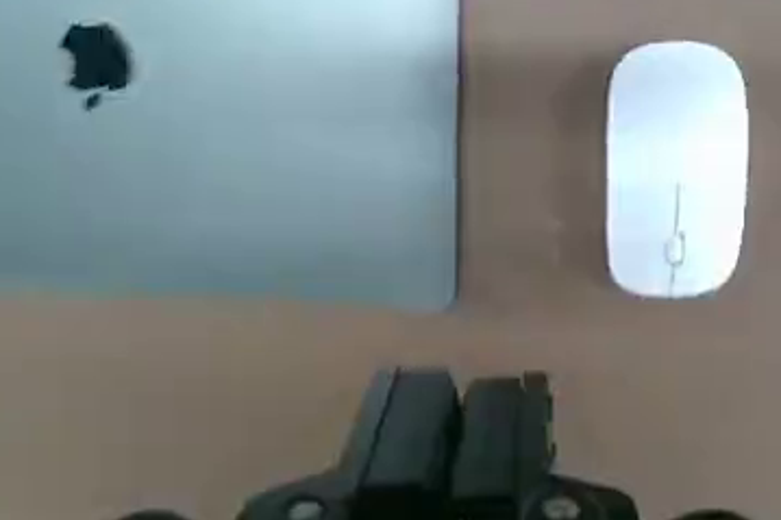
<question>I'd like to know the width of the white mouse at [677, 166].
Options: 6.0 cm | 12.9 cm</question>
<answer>6.0 cm</answer>
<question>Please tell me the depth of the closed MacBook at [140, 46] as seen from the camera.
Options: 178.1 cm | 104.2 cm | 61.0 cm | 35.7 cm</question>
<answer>35.7 cm</answer>
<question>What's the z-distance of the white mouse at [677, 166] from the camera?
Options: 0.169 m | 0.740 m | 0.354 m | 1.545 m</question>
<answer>0.354 m</answer>
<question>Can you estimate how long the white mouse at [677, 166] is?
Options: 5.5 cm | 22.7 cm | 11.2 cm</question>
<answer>11.2 cm</answer>
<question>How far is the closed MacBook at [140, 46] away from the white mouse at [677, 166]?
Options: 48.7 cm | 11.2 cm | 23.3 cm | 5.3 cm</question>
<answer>23.3 cm</answer>
